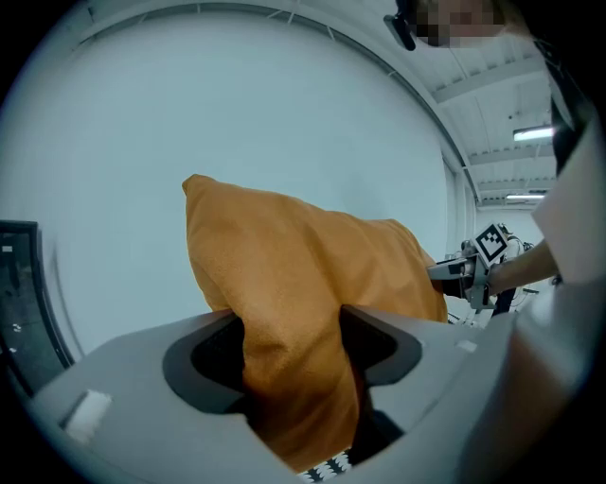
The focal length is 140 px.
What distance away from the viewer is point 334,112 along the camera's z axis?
0.55 meters

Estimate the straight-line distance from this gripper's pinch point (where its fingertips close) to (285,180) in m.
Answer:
0.47

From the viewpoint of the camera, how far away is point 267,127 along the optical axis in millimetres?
447

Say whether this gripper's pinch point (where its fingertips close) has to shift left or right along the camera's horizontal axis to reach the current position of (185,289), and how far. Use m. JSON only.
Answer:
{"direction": "left", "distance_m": 0.390}

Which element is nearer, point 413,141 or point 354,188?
point 354,188

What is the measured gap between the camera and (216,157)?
393mm

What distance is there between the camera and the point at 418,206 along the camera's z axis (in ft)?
2.49

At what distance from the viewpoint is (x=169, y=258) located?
0.36m

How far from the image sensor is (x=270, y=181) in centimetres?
46.5

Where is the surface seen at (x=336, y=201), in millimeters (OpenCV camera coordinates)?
(137, -162, 557)

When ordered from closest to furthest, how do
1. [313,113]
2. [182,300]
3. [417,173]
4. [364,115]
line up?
[182,300]
[313,113]
[364,115]
[417,173]

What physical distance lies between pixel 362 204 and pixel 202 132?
27.28 inches

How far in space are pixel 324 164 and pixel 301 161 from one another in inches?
3.91

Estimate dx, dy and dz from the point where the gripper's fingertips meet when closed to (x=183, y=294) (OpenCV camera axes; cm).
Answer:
(-39.9, 12.0, 26.2)

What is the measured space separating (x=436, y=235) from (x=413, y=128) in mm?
917

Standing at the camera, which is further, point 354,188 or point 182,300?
point 354,188

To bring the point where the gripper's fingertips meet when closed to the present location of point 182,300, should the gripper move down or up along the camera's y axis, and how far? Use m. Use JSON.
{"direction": "down", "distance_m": 0.141}

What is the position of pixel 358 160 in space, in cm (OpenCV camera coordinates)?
(26.5, -38.8, 59.9)

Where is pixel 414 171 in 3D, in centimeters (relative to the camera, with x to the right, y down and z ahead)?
(73.8, -46.5, 74.7)

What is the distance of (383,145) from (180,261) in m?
1.10

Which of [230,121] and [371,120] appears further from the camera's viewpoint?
[371,120]

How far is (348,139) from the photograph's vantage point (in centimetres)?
58.4

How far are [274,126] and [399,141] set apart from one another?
32.30 inches

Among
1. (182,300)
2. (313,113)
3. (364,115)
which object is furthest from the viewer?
(364,115)

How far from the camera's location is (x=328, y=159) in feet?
1.79

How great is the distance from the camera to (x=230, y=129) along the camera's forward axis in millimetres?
399

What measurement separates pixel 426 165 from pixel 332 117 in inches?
33.48
